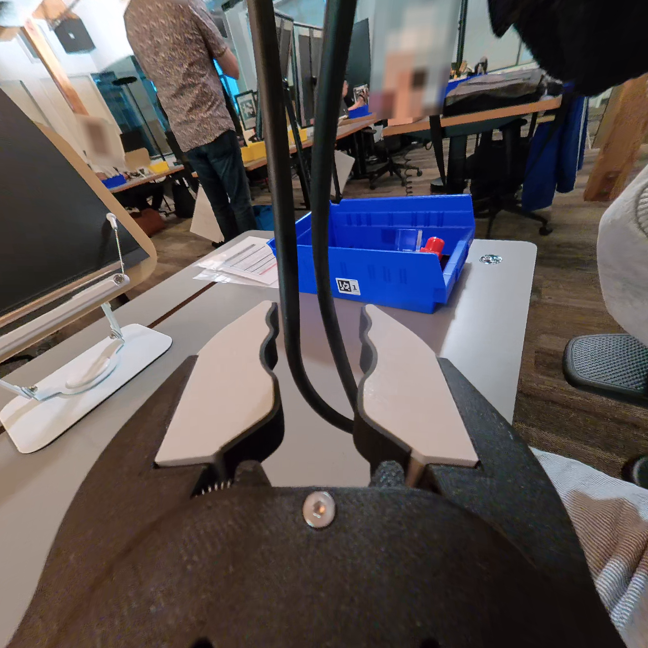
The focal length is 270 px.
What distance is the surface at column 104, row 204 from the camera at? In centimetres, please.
Approximately 37.3 centimetres.
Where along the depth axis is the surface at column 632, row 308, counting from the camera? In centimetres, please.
The surface at column 632, row 308 sits about 15.6 centimetres away.
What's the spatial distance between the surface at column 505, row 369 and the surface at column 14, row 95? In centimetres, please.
Estimated: 809.7 centimetres.
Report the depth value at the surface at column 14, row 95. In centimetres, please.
467.6 centimetres, roughly.
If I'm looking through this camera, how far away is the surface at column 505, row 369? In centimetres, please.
The camera is 30.3 centimetres from the surface at column 505, row 369.
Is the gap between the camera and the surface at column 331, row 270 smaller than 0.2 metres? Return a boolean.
false
